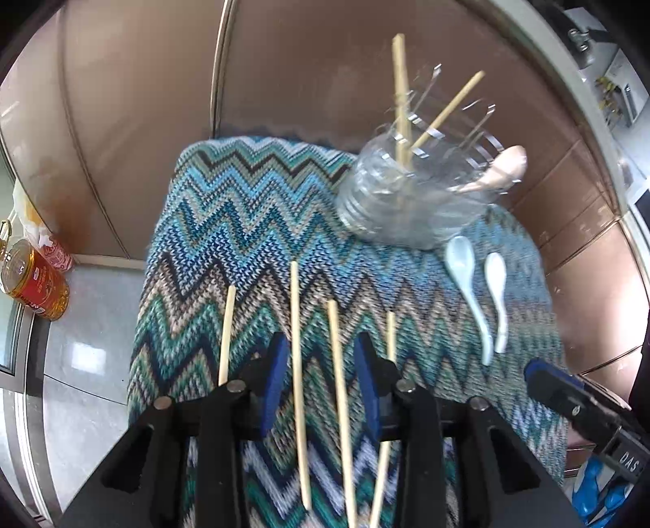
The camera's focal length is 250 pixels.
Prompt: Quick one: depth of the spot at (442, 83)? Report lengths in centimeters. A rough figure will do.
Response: about 21 centimeters

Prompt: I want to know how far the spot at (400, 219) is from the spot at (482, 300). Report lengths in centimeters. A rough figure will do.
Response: about 16 centimeters

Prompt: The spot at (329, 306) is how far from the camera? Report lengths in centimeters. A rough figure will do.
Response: about 20 centimeters

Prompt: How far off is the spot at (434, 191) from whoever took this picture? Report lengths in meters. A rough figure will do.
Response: about 0.18 meters

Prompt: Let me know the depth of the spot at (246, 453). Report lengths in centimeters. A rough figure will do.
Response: about 13 centimeters

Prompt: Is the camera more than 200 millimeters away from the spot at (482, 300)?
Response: yes

